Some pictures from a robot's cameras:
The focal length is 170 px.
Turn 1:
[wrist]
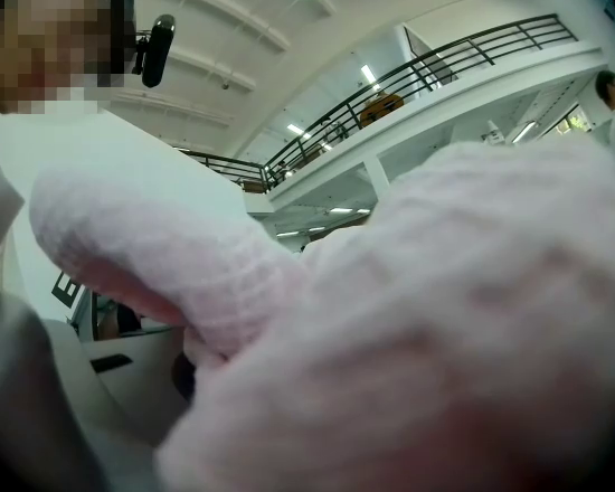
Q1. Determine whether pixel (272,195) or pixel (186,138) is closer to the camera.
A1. Pixel (272,195)

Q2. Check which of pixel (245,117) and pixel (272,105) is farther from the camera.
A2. Pixel (245,117)

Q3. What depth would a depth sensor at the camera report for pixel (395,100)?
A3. Approx. 7.3 ft

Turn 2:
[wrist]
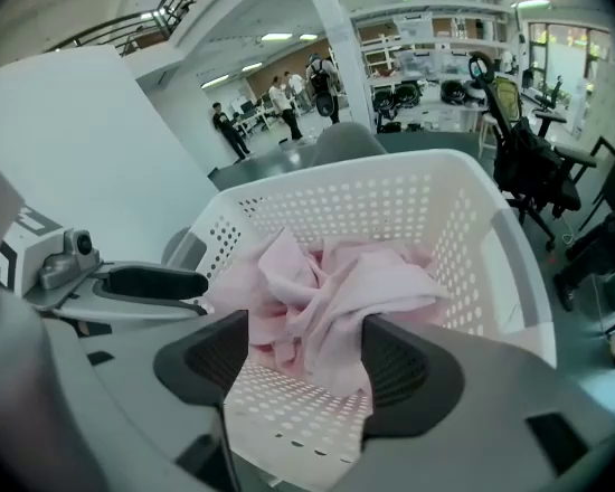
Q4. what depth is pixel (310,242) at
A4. Approx. 1.0 ft

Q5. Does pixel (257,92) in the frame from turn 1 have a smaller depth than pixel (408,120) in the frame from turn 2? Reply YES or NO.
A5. NO

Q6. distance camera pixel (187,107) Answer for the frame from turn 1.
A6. Approx. 10.9 ft

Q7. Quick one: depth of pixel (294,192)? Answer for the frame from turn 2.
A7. Approx. 0.8 ft

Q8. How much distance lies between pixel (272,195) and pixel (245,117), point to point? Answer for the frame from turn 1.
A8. Approx. 9.8 ft

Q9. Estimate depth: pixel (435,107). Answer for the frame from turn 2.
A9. Approx. 4.7 ft

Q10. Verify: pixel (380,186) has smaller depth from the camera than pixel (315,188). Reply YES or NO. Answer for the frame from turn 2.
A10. YES

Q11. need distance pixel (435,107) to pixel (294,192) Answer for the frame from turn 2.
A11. Approx. 8.7 ft

